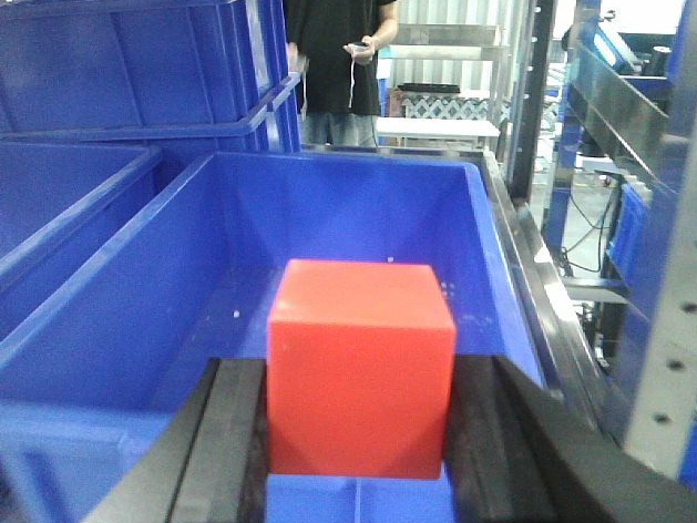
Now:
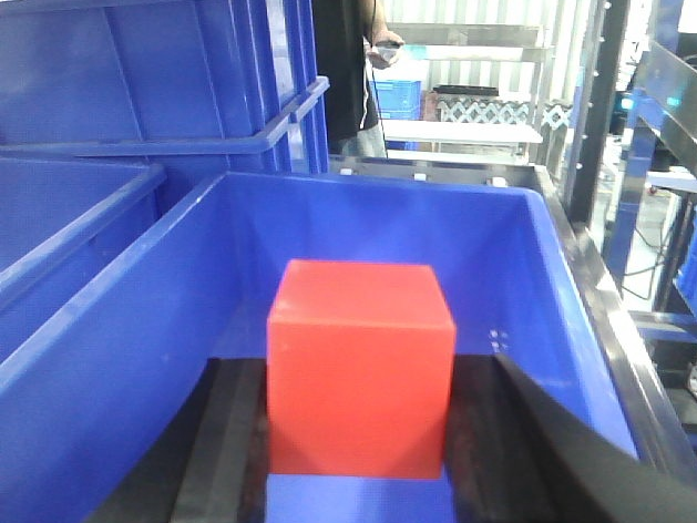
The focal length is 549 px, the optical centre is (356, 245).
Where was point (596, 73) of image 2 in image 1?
[530, 69]
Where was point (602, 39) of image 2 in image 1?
[534, 38]
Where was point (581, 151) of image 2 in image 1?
[519, 136]
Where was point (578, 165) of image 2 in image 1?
[519, 149]
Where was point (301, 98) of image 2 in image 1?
[276, 90]
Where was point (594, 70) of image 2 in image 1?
[528, 66]
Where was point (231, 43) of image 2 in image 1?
[218, 43]
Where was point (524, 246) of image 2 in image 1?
[463, 207]
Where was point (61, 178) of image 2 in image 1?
[70, 160]
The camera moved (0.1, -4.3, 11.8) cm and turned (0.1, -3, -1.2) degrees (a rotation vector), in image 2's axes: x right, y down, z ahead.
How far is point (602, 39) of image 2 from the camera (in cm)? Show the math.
In image 1: (534, 38)
Lens distortion: small
With the camera's turn undone = (534, 38) rotated by (-0.1, 3, 1.2) degrees = (571, 39)
Disparity in x = 571 - 602 = -31 px
Pixels from centre = 571 - 356 = 215 px
Depth = (focal length × move right - pixels from centre × move ahead) / disparity = (549 × 0.1 - 215 × 11.8) / (-31) = (54.9 - 2537) / (-31) = -2482.1 / (-31) = 80.1 cm
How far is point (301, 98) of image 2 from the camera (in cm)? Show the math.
In image 1: (276, 90)
Lens distortion: small
With the camera's turn undone = (276, 90) rotated by (-0.1, 3, 1.2) degrees = (308, 91)
Disparity in x = 308 - 301 = 7 px, too small to triangulate
Estimated depth ≈ 77.9 cm
